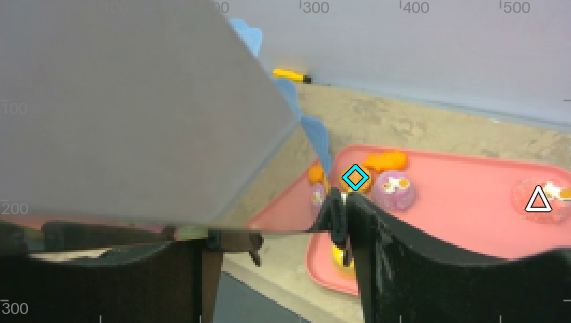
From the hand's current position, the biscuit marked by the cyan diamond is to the right.
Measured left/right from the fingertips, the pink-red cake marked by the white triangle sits 29cm to the right.
